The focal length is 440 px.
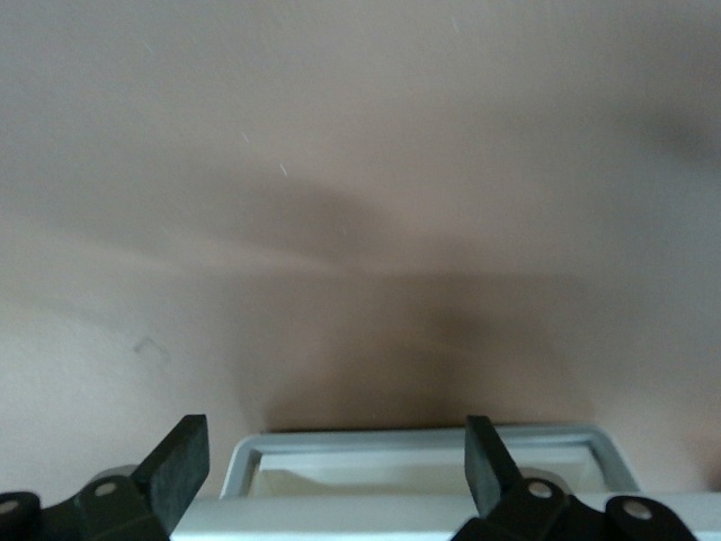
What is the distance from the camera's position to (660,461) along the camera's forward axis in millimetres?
349

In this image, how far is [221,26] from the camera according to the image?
203 mm

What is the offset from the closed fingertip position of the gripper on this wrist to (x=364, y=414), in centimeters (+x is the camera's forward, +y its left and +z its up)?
(17.3, -1.1, -4.5)

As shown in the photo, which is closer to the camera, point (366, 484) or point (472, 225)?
point (472, 225)

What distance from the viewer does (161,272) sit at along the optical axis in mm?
277

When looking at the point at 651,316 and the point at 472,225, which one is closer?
the point at 472,225

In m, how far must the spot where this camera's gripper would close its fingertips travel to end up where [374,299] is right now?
0.126

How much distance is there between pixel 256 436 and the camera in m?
0.344

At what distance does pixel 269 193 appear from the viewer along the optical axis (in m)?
0.245

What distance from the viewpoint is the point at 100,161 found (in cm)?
24.1

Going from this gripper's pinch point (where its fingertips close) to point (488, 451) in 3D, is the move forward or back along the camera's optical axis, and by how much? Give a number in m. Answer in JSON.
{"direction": "back", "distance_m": 0.041}

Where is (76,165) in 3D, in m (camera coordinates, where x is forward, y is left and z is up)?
(0.243, 0.162, 0.062)

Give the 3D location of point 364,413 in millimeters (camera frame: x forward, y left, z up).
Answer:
(336, 0, -106)

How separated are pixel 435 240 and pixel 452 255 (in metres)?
0.014

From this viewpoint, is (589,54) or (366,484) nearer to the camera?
(589,54)

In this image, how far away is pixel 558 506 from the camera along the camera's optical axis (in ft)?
0.321

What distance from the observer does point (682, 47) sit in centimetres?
19.8

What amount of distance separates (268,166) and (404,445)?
0.735ft

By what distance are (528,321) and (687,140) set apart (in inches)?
5.13

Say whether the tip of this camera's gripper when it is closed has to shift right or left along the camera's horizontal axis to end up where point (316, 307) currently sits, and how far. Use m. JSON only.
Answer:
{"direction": "left", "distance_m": 0.021}

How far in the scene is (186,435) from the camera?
0.438 feet

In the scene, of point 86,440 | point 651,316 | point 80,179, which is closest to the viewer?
point 80,179

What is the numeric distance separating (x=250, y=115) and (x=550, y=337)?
0.229 meters

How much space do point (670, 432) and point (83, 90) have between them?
0.447 meters

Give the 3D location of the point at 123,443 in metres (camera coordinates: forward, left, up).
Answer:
(0.373, 0.207, -0.145)

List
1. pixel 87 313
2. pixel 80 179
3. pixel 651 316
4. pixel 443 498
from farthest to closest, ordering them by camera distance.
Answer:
pixel 87 313
pixel 651 316
pixel 80 179
pixel 443 498

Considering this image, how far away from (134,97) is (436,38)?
15.4cm
